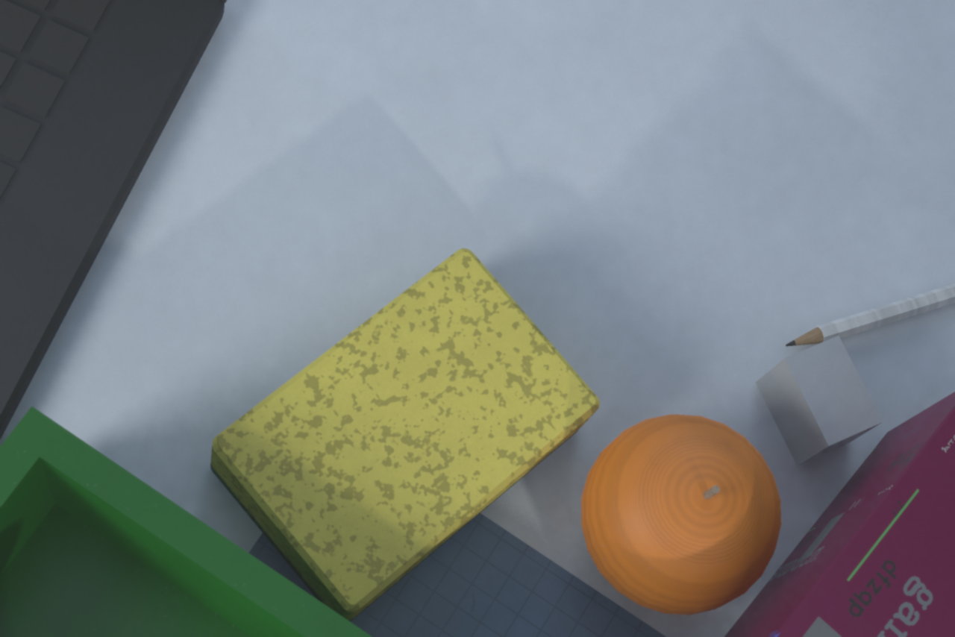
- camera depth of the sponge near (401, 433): 57.7 cm
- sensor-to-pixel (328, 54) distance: 65.3 cm
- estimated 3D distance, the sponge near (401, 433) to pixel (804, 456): 15.3 cm
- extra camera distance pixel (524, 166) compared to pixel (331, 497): 8.6 cm
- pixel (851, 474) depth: 63.7 cm
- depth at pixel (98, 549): 58.1 cm
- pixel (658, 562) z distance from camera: 56.0 cm
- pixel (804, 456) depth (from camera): 62.6 cm
